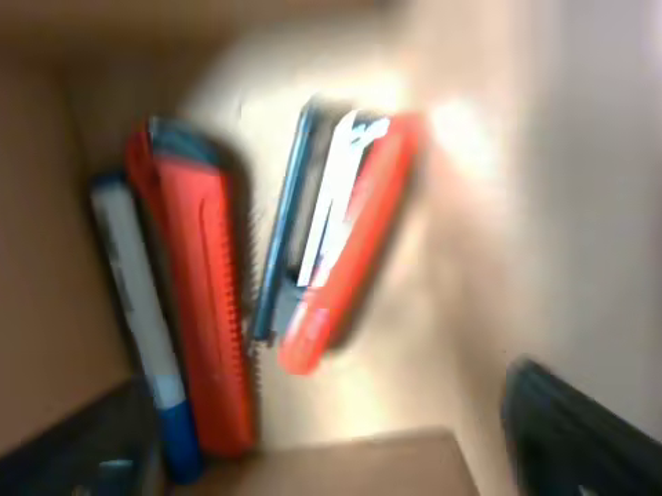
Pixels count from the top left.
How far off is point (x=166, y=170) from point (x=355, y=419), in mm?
138
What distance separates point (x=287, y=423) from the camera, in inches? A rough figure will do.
8
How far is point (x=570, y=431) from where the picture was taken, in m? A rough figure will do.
0.07
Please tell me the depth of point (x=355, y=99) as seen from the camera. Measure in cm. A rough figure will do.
18
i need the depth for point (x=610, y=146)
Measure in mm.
175
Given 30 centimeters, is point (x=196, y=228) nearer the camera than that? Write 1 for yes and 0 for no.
1
